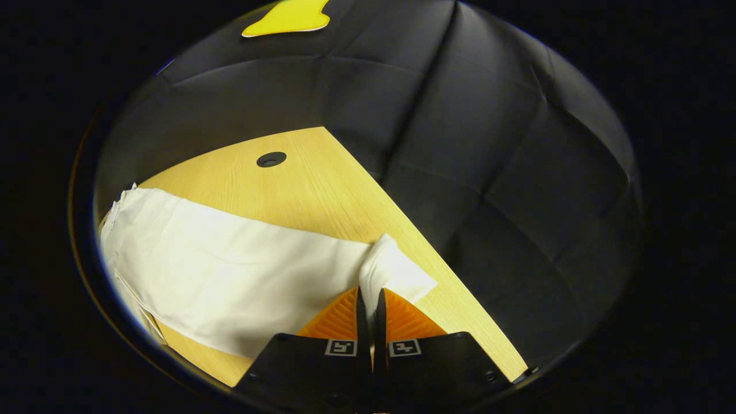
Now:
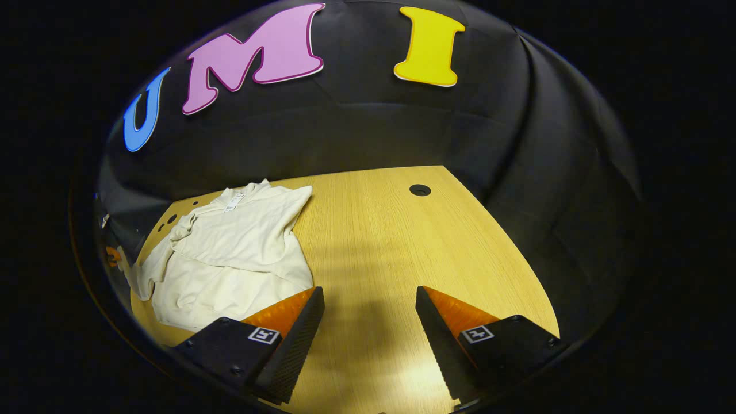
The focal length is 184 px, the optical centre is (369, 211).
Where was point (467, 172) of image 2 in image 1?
[356, 132]
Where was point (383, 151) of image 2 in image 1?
[236, 121]
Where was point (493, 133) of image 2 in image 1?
[388, 80]
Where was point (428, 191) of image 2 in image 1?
[281, 158]
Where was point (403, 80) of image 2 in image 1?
[253, 37]
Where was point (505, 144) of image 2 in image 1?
[407, 93]
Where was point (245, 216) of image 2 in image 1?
out of view
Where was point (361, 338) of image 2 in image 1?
out of view
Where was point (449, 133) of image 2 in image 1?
[322, 84]
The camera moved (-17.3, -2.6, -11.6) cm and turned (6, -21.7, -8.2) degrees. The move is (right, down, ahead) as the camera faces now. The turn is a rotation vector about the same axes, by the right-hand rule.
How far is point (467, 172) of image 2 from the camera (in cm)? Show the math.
Match in image 1: (356, 132)
Lens distortion: too large to triangulate
Estimated depth ≈ 55.9 cm
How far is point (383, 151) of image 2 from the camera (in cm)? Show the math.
Match in image 1: (236, 121)
Lens distortion: too large to triangulate
Estimated depth ≈ 49.9 cm
